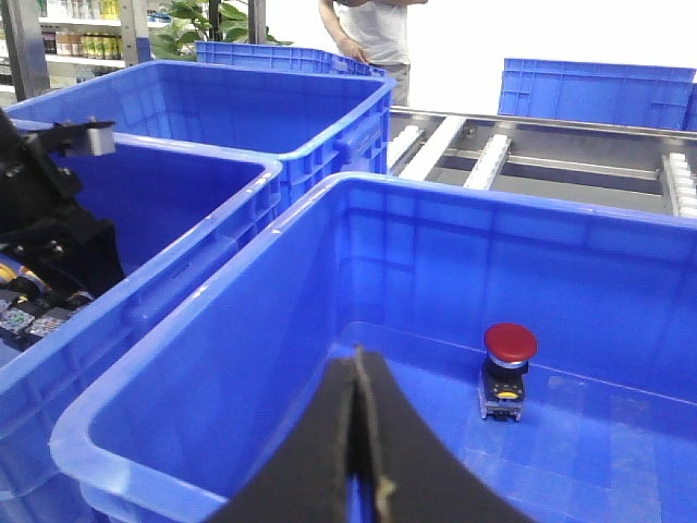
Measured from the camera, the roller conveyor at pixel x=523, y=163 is 90.2 centimetres away.
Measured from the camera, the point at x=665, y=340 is 38.7 centimetres away.
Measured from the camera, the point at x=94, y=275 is 44.8 centimetres away.
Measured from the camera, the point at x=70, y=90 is 66.2 centimetres away.
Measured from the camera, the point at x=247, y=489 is 6.9 centimetres away.
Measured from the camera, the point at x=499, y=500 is 6.5 centimetres away.
